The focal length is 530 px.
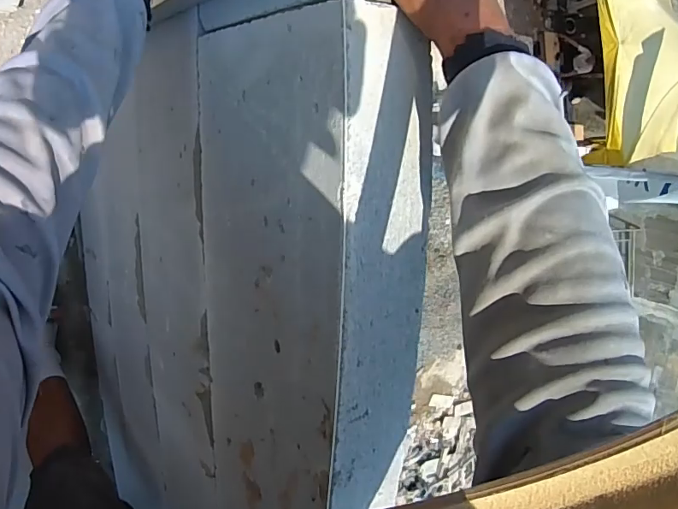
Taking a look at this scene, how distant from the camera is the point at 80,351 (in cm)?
100.7

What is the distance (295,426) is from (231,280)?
0.429 ft

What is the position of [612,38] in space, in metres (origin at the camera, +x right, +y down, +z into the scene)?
(3.994, -2.884, 6.258)

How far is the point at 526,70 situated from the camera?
0.252 m

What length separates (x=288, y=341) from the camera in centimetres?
37.3

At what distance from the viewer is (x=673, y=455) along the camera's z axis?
126mm

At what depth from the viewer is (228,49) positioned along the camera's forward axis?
0.376m

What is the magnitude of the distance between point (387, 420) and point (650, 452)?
0.843 ft

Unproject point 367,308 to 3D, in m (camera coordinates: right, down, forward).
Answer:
(0.018, 0.034, 0.330)

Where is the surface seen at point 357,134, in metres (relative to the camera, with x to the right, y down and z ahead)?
(0.011, -0.067, 0.292)

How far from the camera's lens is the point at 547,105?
253mm

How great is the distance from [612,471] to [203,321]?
0.413 metres

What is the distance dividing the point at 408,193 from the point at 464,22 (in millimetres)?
114

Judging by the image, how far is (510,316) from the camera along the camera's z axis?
0.263 metres

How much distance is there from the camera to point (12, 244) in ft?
0.736

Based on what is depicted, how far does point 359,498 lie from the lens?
37.9 cm
